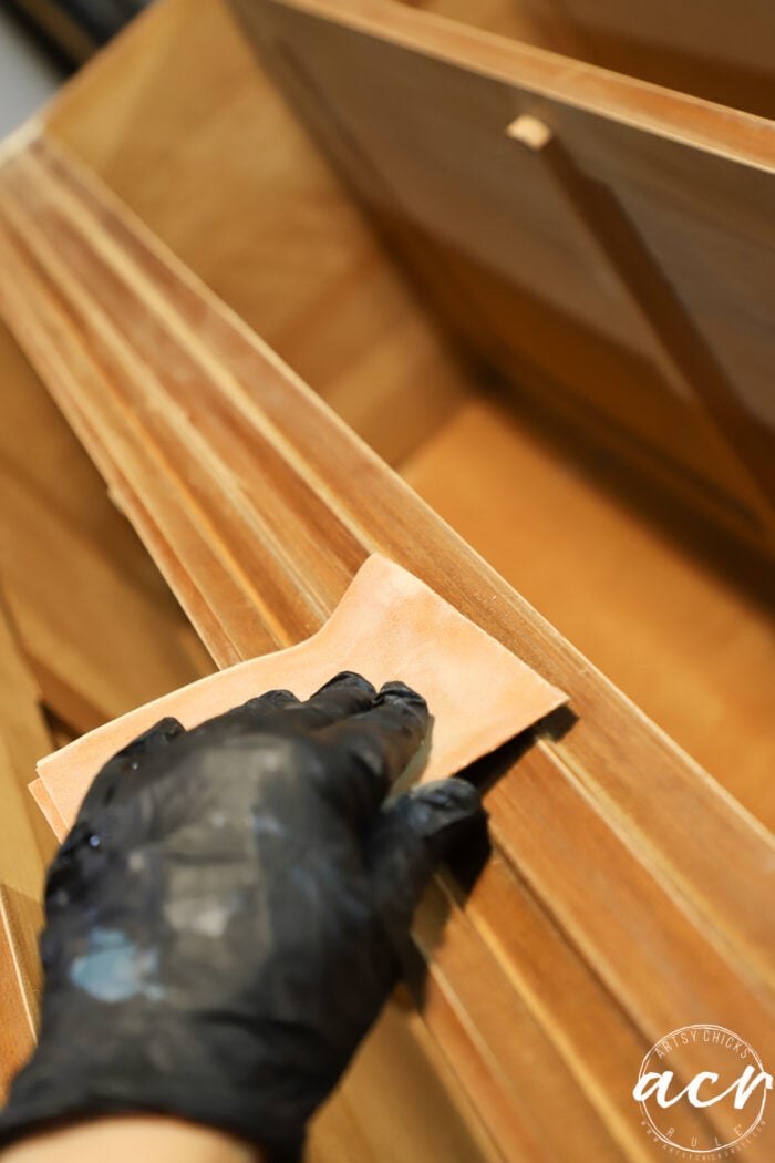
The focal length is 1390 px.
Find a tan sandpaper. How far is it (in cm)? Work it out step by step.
Position in the image: (365, 647)
Opposite edges: (40, 763), (509, 651)
Size in the image = sqrt((509 - 40)^2 + (763 - 651)^2) = 482 px
Actual size ≈ 12.5 cm
Distance = focal length * actual size / size in the image = 1390 * 12.5 / 482 = 36.0 cm
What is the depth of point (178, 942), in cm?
28.0
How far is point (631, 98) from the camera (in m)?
0.377
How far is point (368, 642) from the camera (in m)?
0.364
